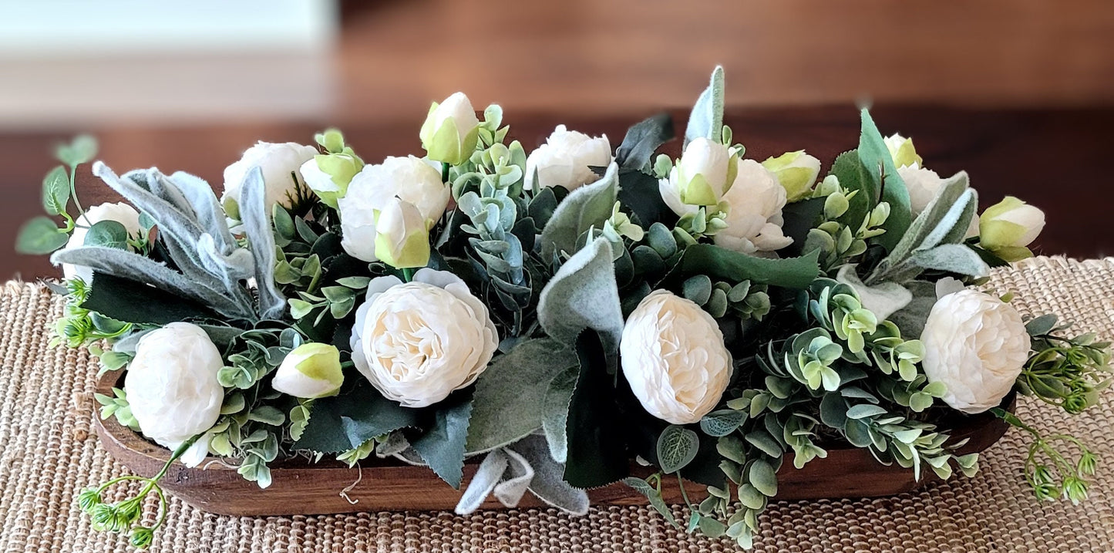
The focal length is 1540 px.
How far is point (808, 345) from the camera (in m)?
0.863
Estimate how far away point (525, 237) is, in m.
0.891
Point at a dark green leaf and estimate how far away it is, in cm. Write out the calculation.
Pixel: (745, 267)
Edge pixels: (676, 263), (819, 272)
Size in pixels = √((819 − 676)² + (272 − 263)²) = 143 px
Real size ≈ 8.1 cm
Depth = focal length × real size ÷ size in pixels = 1540 × 8.1 ÷ 143 = 87.2 cm
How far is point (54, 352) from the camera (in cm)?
108.4
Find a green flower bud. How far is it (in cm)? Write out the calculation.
Pixel: (450, 130)
Edge pixels: (443, 160), (459, 92)
Size in pixels = √((459 − 443)² + (160 − 92)²) = 70 px
Real size ≈ 4.0 cm
Depth = focal length × real size ÷ size in pixels = 1540 × 4.0 ÷ 70 = 88.0 cm
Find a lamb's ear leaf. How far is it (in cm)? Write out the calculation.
Pixel: (150, 275)
Edge pixels: (59, 251), (253, 313)
Size in pixels = √((253 − 59)² + (313 − 251)²) = 204 px
Real size ≈ 11.5 cm
Depth = focal length × real size ÷ size in pixels = 1540 × 11.5 ÷ 204 = 86.8 cm
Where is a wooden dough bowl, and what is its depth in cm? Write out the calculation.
Pixel: (430, 492)
Edge pixels: (116, 458), (1005, 432)
Size in pixels = √((1005 − 116)² + (458 − 432)²) = 889 px
Real size ≈ 53.3 cm
Depth = focal length × real size ÷ size in pixels = 1540 × 53.3 ÷ 889 = 92.3 cm
